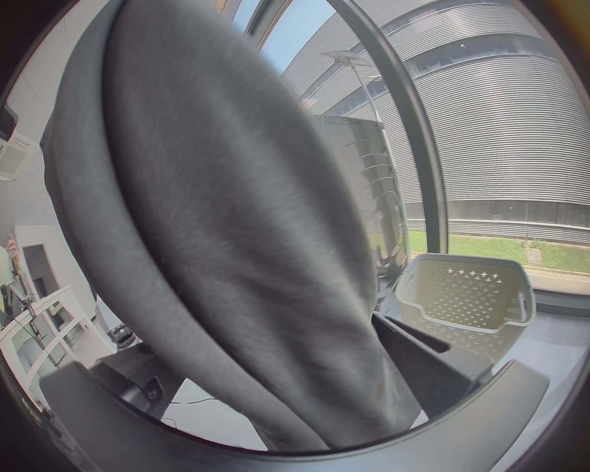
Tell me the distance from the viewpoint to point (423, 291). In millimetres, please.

490mm

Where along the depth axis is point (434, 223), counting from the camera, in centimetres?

50.3cm

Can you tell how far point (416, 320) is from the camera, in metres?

0.324m

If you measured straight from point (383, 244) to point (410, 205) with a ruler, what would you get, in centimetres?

30.1cm

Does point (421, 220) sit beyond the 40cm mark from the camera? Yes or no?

yes

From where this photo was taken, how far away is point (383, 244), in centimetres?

47.6cm

